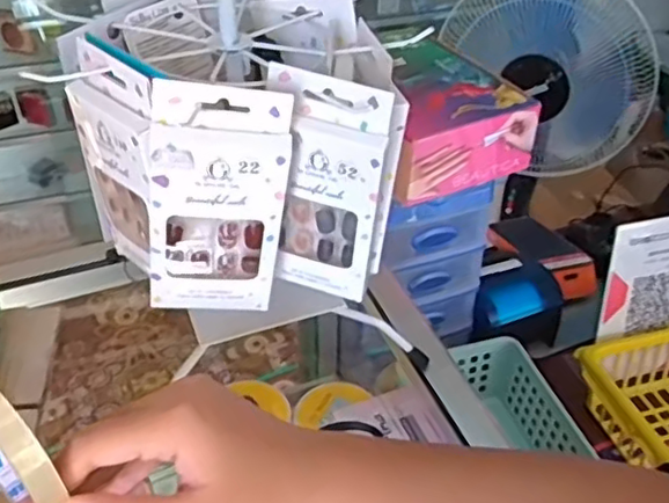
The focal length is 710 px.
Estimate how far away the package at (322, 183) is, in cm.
39.8
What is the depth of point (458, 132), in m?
0.640
